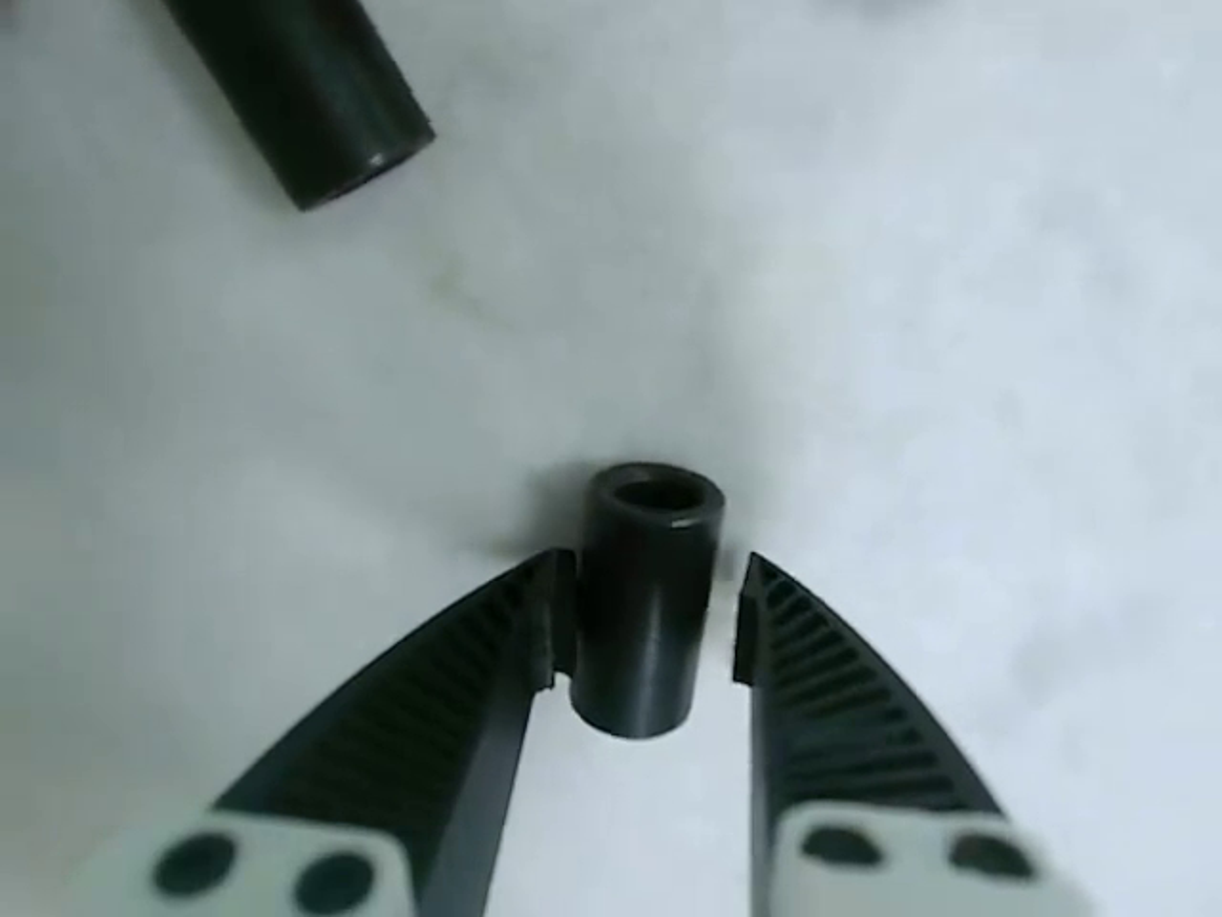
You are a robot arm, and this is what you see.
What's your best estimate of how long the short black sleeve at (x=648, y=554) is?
I'd guess 1.7 inches.

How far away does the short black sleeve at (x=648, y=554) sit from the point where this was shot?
Its depth is about 4.9 inches.

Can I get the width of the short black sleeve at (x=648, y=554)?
About 0.8 inches across.

